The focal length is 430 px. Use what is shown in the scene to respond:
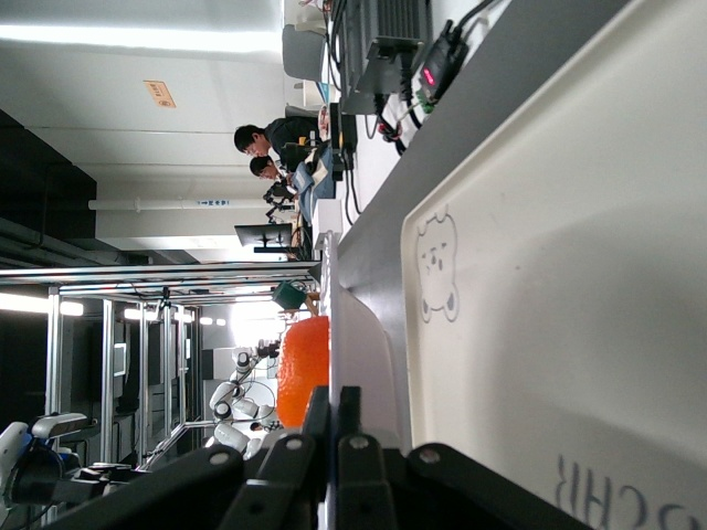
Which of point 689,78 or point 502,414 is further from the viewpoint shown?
point 502,414

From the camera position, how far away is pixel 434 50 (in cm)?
40.0

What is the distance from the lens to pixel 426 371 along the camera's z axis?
0.43m

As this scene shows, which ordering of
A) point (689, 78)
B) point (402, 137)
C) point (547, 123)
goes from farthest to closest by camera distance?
point (402, 137), point (547, 123), point (689, 78)

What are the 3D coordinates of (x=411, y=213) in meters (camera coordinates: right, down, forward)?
(0.058, -0.057, 0.457)

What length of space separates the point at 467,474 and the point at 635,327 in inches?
4.44

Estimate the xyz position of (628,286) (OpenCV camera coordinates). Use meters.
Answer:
(0.112, 0.008, 0.175)

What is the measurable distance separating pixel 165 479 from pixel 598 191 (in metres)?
0.20

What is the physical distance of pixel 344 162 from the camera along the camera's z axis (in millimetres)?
1021

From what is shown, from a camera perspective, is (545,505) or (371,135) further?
(371,135)

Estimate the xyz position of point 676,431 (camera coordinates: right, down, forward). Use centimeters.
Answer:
(11.5, 5.9, 15.2)

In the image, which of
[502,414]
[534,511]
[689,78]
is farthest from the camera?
[502,414]

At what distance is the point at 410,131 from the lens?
0.53 metres

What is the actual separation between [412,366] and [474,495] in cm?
36.8

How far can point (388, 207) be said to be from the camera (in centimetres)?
60.0

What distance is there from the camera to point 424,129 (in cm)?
45.0

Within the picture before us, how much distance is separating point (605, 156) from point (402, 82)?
0.34 m

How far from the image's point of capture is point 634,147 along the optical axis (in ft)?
0.56

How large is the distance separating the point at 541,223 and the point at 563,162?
0.04 meters

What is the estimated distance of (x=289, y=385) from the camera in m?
0.20

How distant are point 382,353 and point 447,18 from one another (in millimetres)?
368

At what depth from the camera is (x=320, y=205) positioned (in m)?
1.18

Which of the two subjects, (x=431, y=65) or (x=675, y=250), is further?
(x=431, y=65)
